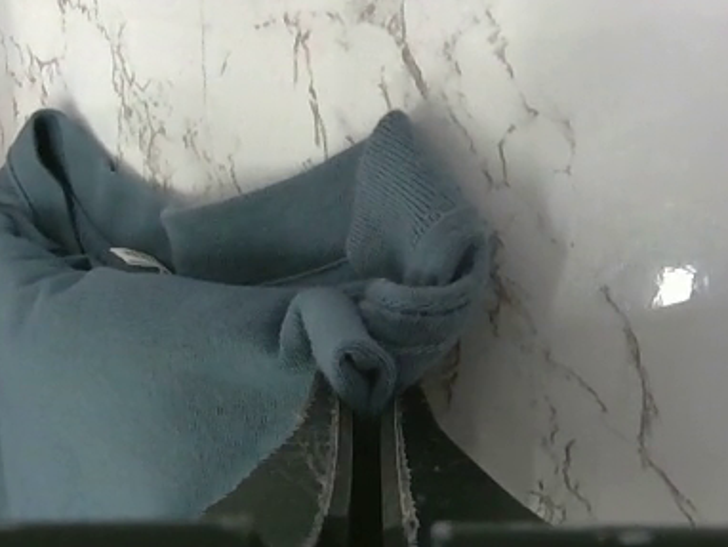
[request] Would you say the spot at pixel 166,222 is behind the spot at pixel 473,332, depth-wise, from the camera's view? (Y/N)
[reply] Y.
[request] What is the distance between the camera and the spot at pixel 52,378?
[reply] 0.199 m.
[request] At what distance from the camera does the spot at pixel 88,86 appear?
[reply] 0.231 m.
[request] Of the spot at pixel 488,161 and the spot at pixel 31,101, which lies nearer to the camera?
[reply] The spot at pixel 488,161.
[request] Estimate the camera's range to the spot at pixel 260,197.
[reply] 0.167 m.
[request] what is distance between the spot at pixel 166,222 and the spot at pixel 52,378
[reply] 0.055 m.
